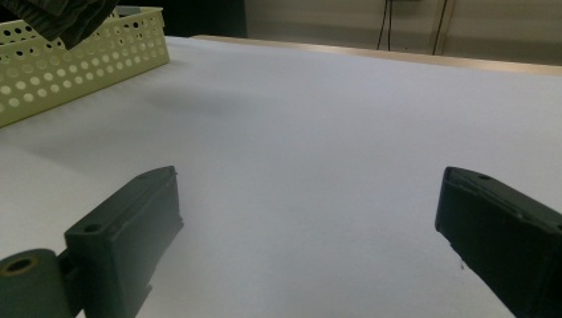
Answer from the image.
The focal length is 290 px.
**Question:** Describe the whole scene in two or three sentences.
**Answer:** Two dark gripper fingers reach in from the lower left and lower right over a mostly bare, white surface. At the upper left is a pale yellow-green basket with round holes, with something dark and crumpled at its top. Behind the far edge of the surface, a thin dark cable hangs in front of a dull background.

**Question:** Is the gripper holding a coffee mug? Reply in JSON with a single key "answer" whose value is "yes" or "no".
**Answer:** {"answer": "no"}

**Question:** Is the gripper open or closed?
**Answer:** The gripper is open.

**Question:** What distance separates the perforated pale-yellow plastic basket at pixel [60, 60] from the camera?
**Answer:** 354 millimetres

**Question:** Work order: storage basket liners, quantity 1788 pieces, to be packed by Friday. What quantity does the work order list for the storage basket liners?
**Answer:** 1788 pieces

